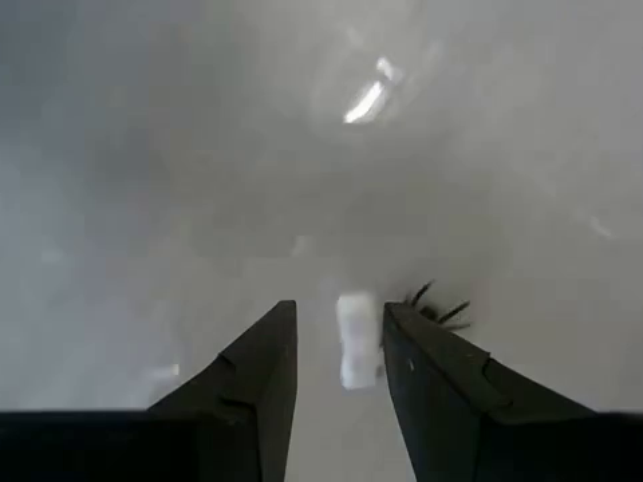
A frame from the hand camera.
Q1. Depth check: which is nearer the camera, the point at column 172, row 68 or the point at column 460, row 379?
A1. The point at column 460, row 379

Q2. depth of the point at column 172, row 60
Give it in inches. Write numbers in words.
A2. Four inches

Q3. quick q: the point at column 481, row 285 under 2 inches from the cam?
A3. No

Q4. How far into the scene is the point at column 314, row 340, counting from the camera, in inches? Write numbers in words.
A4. Six inches

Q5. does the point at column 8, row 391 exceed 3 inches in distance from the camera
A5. Yes

